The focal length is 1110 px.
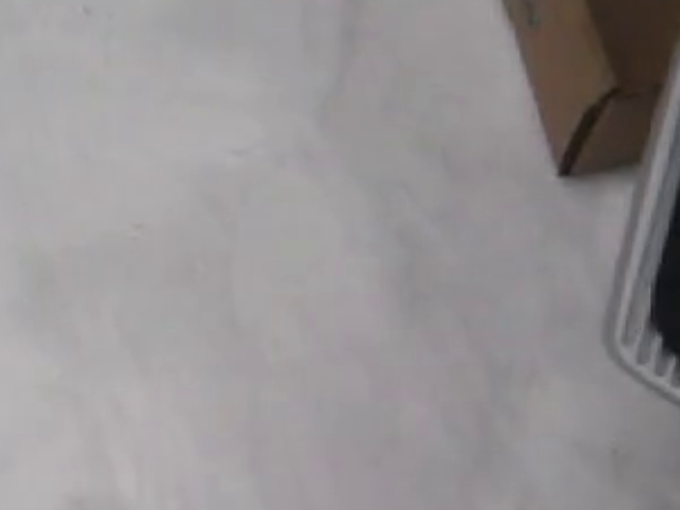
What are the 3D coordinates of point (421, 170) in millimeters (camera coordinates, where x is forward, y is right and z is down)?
(334, 24, -25)

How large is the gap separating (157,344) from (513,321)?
10.1 cm

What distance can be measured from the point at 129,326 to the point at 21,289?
0.036m

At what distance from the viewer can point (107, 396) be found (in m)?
0.314

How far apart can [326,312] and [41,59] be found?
12.8cm

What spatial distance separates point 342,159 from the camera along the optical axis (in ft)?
1.108

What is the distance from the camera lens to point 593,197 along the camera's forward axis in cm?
32.6

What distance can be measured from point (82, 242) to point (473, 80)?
0.418ft

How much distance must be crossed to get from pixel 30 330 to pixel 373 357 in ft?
0.334

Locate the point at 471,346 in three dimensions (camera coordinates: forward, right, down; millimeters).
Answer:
(313, 36, 26)

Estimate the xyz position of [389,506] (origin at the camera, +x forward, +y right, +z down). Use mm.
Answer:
(299, 13, 68)

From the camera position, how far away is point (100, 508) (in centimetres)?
30.3

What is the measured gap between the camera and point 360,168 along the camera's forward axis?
336 mm

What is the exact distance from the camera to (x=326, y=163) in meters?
0.337

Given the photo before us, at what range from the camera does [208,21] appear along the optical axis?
35.8cm

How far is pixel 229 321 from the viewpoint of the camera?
0.320 meters

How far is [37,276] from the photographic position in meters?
0.330

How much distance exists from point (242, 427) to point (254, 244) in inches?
2.17
